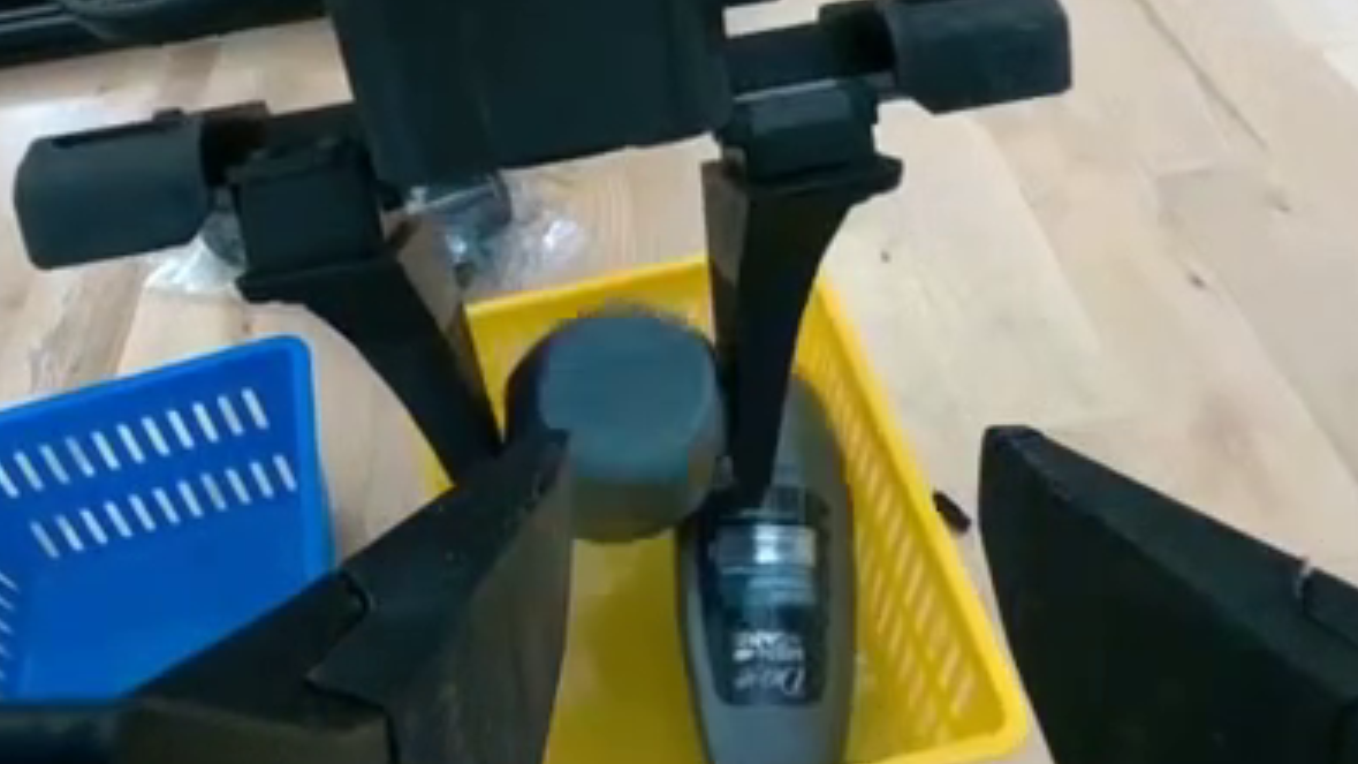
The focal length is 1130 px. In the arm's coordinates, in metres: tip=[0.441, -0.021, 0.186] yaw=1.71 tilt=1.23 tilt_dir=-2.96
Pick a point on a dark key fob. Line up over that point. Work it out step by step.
Dark key fob: at (613, 423)
Going straight down, the gripper lands: below the picture
Error right in the picture ≈ -0.028 m
Error up in the picture ≈ 0.065 m
Picture right, in the arm's axes = (cos(yaw), sin(yaw)) = (cos(1.71), sin(1.71)) = (-0.139, 0.990)
Picture up, in the arm's axes = (-sin(yaw), cos(yaw)) = (-0.990, -0.139)
Move = error right × picture right + error up × picture up = -0.028 × (-0.139, 0.990) + 0.065 × (-0.990, -0.139) = (-0.060, -0.037) m
New position = tip + move = (0.441, -0.021) + (-0.060, -0.037) = (0.381, -0.058) m
Distance to move = √((-0.060)² + (-0.037)²) = 0.070 m
Already lined up (within 0.02 m)? 0.070 ≥ 0.02, so no
